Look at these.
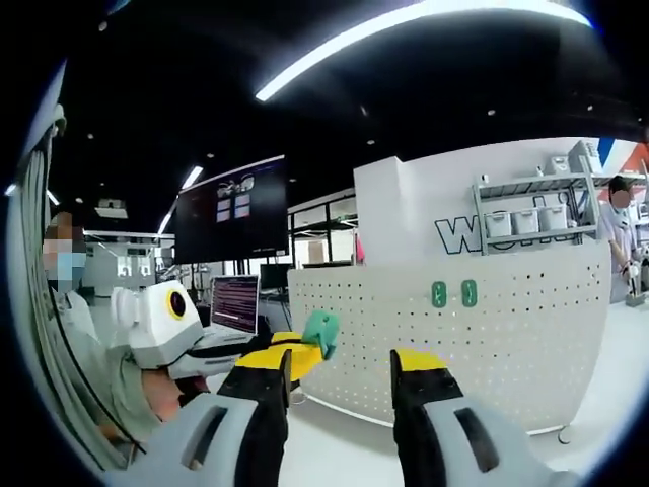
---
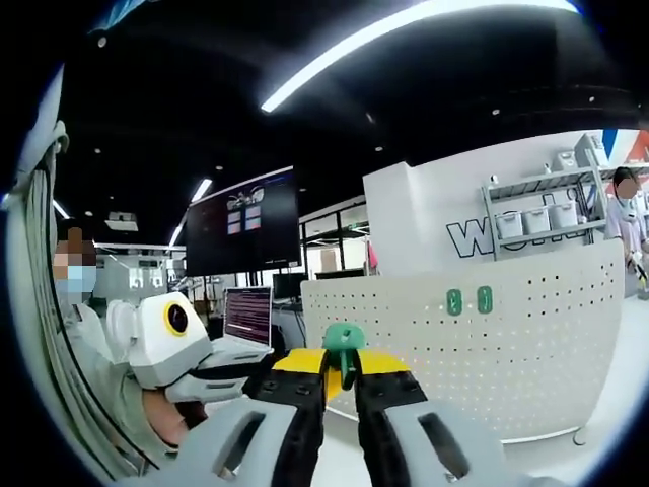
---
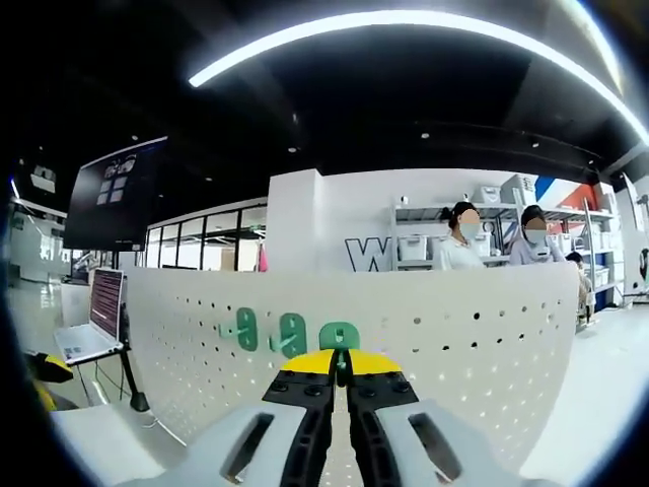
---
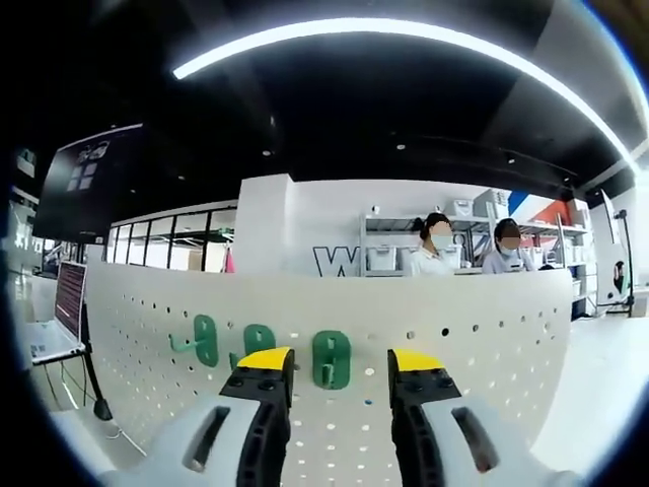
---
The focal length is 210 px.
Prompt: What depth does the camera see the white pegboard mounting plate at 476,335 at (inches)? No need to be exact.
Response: 5

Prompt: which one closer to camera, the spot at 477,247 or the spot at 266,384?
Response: spot at 266,384

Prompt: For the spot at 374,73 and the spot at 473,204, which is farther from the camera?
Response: spot at 473,204

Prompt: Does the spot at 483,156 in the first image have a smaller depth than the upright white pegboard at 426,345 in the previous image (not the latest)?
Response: no

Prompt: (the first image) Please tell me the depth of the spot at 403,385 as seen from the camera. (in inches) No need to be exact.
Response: 3

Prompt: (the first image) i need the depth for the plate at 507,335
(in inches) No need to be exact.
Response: 9

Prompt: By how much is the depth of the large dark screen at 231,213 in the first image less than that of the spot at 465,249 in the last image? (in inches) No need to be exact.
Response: 72

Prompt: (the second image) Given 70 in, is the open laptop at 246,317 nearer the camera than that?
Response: yes

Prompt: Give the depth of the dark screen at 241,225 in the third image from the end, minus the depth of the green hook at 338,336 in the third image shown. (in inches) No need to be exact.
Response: 24

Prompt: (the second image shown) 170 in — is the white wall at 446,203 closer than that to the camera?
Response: yes

